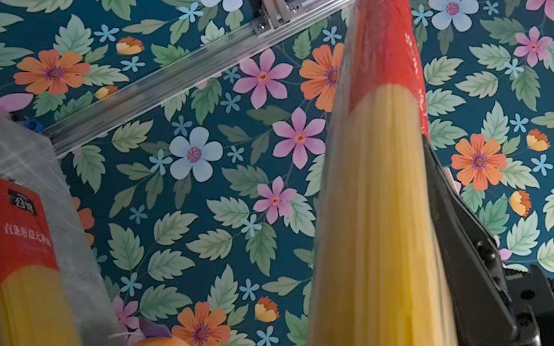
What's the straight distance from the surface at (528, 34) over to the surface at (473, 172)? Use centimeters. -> 25.6 cm
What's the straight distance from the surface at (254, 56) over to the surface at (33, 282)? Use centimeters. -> 44.7 cm
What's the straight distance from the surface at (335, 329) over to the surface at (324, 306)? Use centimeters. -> 0.5 cm
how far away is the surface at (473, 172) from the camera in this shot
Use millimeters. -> 630 mm
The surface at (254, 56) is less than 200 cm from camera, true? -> yes
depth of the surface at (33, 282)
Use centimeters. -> 50.2 cm
